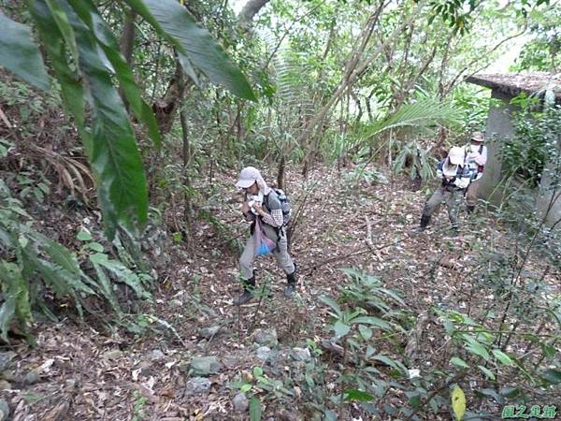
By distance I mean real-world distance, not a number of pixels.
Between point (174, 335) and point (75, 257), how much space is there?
922 millimetres

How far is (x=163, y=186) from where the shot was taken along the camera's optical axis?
13.7 ft

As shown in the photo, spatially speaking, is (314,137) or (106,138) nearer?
(106,138)

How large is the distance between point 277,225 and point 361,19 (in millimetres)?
4823

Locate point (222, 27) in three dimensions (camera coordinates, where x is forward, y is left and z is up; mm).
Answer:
(3846, 503, 1574)

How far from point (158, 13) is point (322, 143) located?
6223mm

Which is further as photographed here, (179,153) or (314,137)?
(314,137)

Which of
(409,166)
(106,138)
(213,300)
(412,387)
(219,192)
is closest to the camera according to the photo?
(106,138)

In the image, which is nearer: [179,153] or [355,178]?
[179,153]

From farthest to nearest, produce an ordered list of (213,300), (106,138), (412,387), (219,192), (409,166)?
(409,166) → (219,192) → (213,300) → (412,387) → (106,138)

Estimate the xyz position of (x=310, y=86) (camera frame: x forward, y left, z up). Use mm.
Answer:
(6383, -434, 1770)

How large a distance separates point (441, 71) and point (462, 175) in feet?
11.9

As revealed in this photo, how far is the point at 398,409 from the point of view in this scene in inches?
94.6

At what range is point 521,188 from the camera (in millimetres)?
3438

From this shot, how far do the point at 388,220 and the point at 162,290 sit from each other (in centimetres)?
352

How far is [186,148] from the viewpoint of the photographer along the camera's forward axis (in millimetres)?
4379

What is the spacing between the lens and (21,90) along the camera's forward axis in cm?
322

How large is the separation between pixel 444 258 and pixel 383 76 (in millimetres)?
3937

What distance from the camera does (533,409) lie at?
207 centimetres

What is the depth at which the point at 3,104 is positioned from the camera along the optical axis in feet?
10.9

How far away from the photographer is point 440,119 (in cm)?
420

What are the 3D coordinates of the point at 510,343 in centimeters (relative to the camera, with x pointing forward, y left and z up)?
(296, -152, -88)

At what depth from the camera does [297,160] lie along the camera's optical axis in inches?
258
